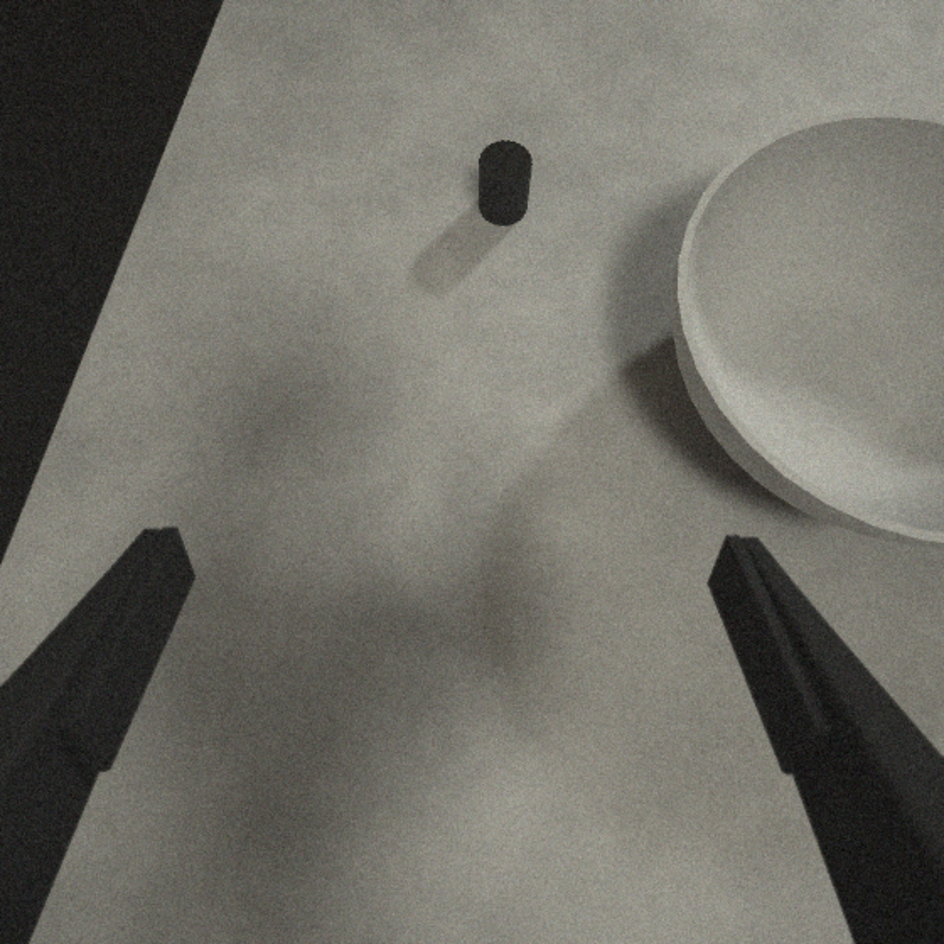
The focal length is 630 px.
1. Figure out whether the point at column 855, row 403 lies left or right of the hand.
Right.
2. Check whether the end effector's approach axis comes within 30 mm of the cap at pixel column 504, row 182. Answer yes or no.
Yes.
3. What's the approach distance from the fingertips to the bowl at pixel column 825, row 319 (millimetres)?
Roughly 176 mm.
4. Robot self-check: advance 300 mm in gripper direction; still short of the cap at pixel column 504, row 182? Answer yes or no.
No.
